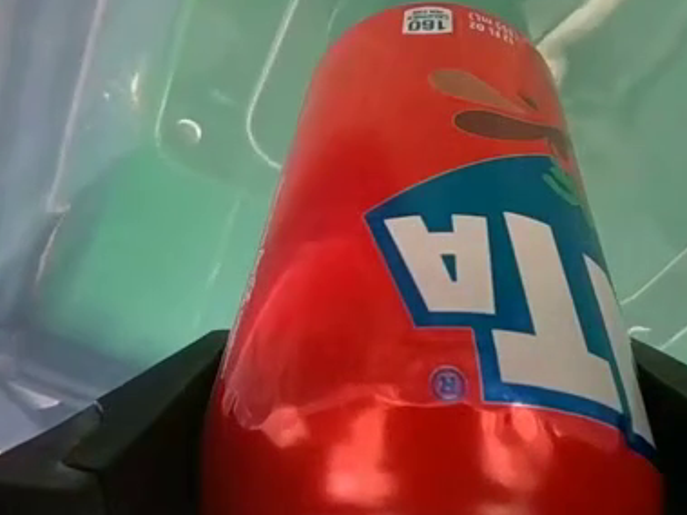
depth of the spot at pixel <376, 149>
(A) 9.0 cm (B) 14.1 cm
A
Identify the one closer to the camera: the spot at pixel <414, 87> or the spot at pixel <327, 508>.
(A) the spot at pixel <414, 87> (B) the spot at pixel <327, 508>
B
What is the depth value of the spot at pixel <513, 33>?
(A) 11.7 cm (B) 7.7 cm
A
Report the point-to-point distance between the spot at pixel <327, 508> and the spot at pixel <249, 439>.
1.3 cm
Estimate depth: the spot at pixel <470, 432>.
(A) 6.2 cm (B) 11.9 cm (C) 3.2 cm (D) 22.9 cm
A
